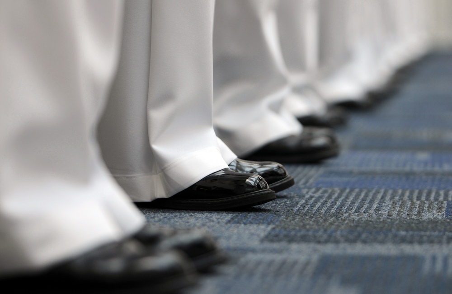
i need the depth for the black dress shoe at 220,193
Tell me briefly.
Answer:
Roughly 1.71 m.
